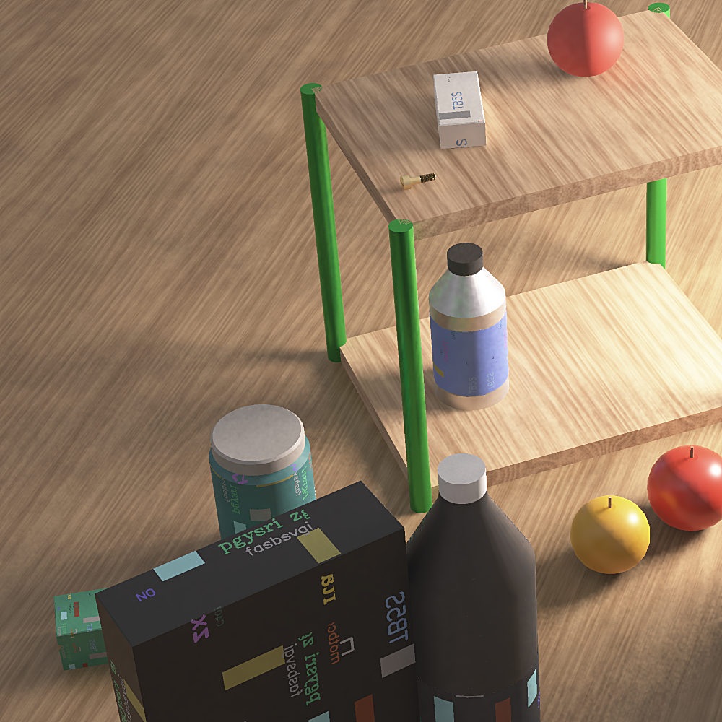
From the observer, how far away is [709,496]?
5.538 ft

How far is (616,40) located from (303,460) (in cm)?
42.6

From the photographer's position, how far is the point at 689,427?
1826mm

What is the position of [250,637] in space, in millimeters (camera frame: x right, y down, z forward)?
(-68, 169, 1308)

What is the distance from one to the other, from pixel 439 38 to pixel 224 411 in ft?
2.23

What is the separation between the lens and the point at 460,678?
4.534 feet

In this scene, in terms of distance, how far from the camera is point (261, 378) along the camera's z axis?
1929mm

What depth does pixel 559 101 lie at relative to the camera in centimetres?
173.3

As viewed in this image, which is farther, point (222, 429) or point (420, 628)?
point (222, 429)

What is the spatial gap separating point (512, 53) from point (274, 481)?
16.94 inches

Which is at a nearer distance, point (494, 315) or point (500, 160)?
point (500, 160)

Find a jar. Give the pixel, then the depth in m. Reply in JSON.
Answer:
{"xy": [258, 466], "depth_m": 1.638}

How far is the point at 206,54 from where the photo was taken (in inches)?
94.92

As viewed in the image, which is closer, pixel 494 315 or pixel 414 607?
pixel 414 607

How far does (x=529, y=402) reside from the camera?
1.85m

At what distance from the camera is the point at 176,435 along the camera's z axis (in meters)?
1.87

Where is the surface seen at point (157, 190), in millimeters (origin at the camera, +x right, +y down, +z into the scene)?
(-209, -175, 2193)

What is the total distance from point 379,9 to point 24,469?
85.1 cm
